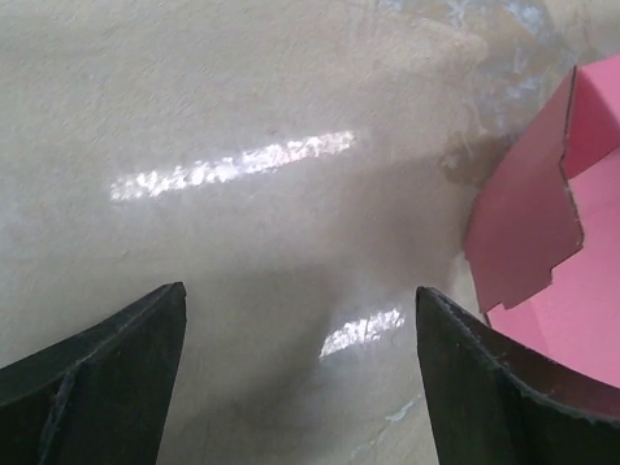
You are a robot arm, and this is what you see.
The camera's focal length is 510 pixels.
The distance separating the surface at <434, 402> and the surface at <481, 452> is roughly 3.4 cm.
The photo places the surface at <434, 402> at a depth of 12.2 cm.
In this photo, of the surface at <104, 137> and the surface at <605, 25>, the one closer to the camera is the surface at <104, 137>.
